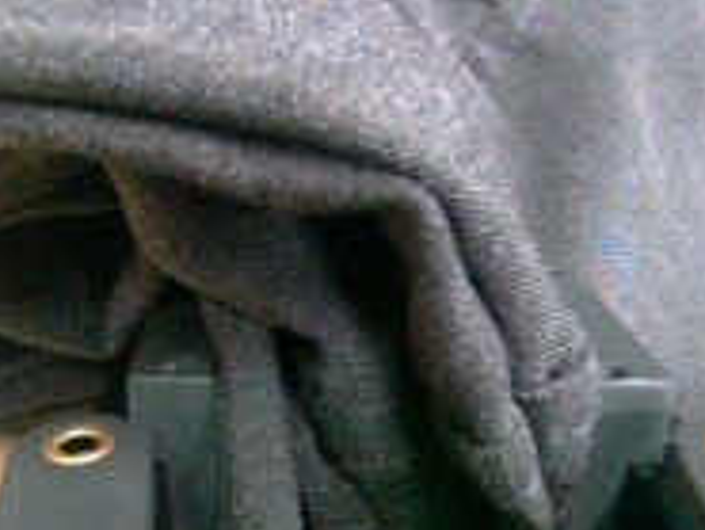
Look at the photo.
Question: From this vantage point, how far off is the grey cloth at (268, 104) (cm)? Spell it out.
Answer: six centimetres

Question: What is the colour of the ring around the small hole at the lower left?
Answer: The ring is gold-coloured.

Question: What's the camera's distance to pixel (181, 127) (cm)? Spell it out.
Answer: six centimetres

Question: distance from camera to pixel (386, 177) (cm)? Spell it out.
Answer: six centimetres

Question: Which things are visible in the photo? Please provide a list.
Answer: Folded fabric, dark gripper-like parts, metal-rimmed eyelet

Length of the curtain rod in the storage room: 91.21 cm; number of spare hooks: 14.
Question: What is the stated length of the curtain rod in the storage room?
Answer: 91.21 cm

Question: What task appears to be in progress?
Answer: Handling or gripping fabric

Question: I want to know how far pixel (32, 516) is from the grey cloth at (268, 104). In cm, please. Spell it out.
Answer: four centimetres

